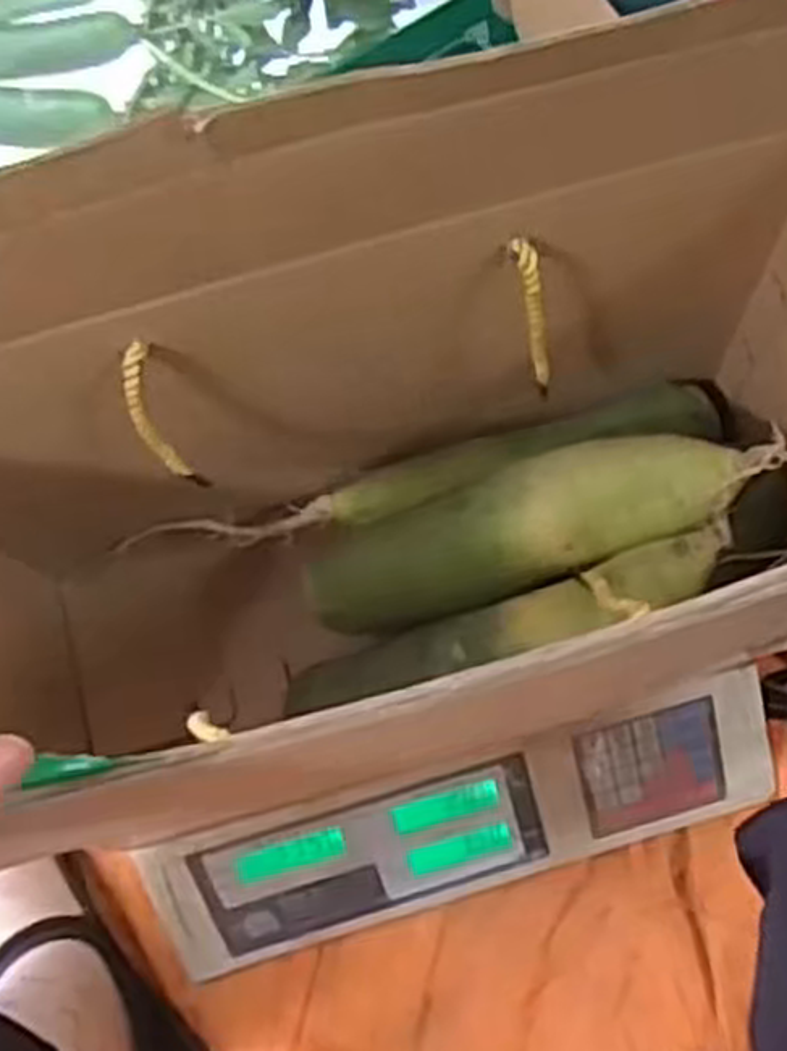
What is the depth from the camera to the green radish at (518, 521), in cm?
53.0
